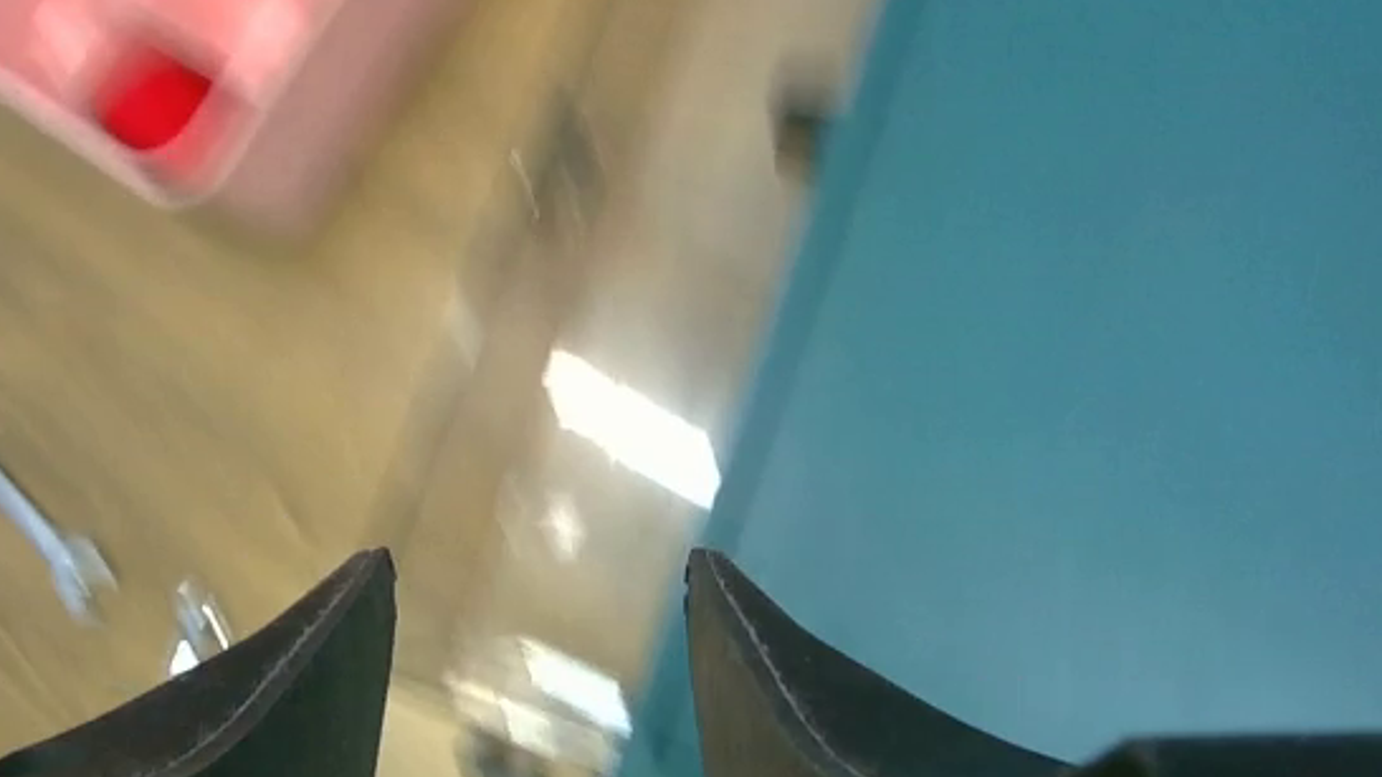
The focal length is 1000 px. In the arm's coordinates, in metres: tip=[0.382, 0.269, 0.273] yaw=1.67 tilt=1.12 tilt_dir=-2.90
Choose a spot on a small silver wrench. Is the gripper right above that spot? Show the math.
Small silver wrench: at (79, 570)
Where the gripper would land: (759, 630)
Error right in the picture ~ -0.337 m
Error up in the picture ~ 0.038 m
Picture right, in the arm's axes = (cos(yaw), sin(yaw)) = (cos(1.67), sin(1.67)) = (-0.099, 0.995)
Picture up, in the arm's axes = (-sin(yaw), cos(yaw)) = (-0.995, -0.099)
Move = error right * picture right + error up * picture up = -0.337 * (-0.099, 0.995) + 0.038 * (-0.995, -0.099) = (-0.004, -0.339) m
Target = tip + move = (0.382, 0.269) + (-0.004, -0.339) = (0.378, -0.070) m
Length of the move = sqrt((-0.004)**2 + (-0.339)**2) = 0.339 m
Lined up (within 0.02 m)? 0.339 >= 0.02, so no
